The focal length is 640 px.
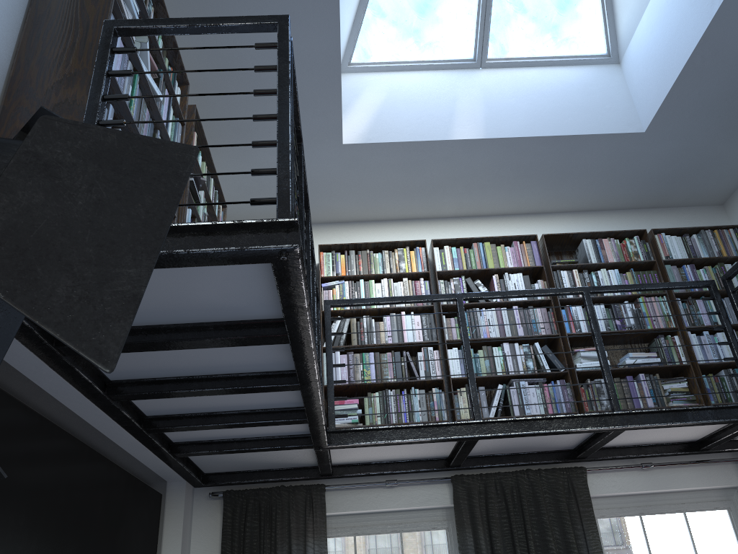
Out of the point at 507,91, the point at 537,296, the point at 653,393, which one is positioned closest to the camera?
the point at 537,296

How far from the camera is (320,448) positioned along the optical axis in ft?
11.9

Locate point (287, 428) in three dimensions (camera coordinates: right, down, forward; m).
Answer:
(-0.44, 0.97, 3.50)

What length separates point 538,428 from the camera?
12.2 feet

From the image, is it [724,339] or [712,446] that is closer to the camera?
[712,446]

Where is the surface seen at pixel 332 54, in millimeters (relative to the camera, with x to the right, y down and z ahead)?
(-219, -1186, 3850)

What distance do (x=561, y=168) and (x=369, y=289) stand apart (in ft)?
5.85

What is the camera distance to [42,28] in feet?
7.20

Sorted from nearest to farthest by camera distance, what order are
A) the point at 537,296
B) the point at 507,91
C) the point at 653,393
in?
1. the point at 537,296
2. the point at 653,393
3. the point at 507,91

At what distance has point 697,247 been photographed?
513 centimetres

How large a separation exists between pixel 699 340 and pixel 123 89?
4.27 m

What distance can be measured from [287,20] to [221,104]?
84.0 inches

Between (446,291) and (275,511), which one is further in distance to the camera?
(446,291)

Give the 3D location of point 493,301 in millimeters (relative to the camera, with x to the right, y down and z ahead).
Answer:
(938, 381, 4817)

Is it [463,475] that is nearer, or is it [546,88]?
[463,475]

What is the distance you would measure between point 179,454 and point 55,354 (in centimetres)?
160

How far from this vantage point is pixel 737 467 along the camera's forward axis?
4.53 metres

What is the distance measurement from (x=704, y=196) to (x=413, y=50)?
2.83 metres

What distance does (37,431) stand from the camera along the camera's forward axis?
2.42 meters

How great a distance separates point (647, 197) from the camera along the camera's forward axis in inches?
215

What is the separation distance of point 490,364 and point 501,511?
0.98m

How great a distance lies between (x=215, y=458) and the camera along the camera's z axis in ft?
13.1

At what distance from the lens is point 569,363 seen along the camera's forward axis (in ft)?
15.3
